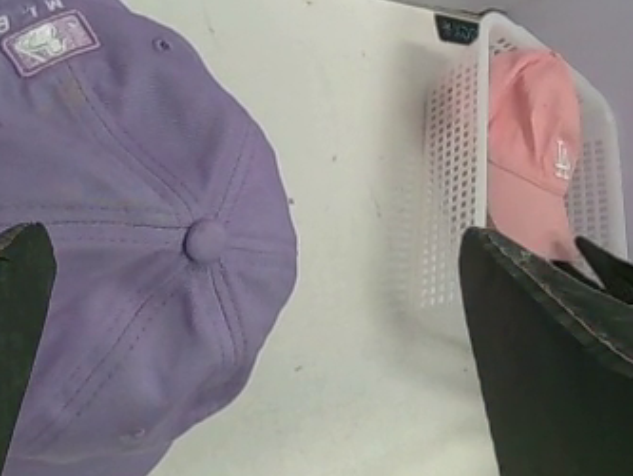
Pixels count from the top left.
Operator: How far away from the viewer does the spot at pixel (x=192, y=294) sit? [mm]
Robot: 248 millimeters.
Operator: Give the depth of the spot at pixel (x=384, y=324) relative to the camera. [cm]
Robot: 71.0 centimeters.
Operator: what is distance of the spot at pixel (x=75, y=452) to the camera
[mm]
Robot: 252 millimeters.
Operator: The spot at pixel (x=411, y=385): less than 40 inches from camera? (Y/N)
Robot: Y.
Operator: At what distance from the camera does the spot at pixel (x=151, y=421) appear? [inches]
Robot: 10.0 inches.
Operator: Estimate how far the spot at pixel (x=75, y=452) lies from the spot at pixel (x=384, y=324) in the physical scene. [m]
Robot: 0.480 meters.
